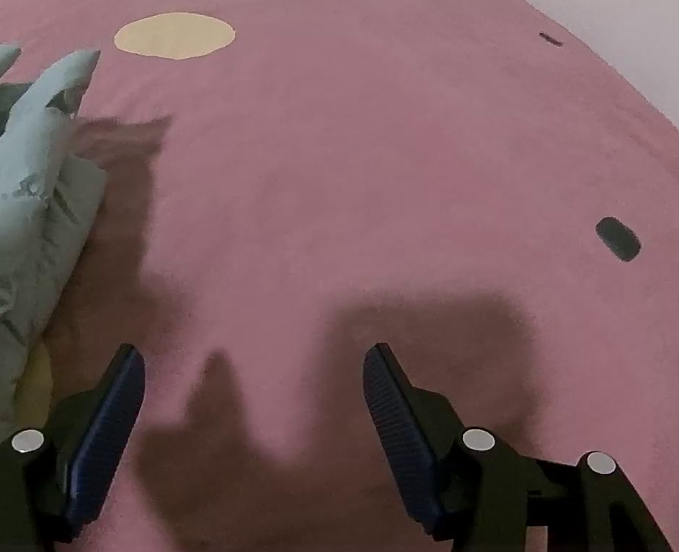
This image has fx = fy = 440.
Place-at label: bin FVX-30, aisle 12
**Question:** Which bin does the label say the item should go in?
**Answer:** The item should go in bin FVX-30.

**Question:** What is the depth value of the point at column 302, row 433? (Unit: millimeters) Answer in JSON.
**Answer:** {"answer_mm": 152}

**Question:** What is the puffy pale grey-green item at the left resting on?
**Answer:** It is resting on the pink fabric.

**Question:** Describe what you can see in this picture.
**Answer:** Your two dark gripper fingers reach over a pink fabric surface with a few yellow and dark spots, with a puffy pale grey-green item at the left edge and a pale area in the top right corner.

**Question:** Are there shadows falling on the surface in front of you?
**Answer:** Yes, there are dark shadows on the surface.

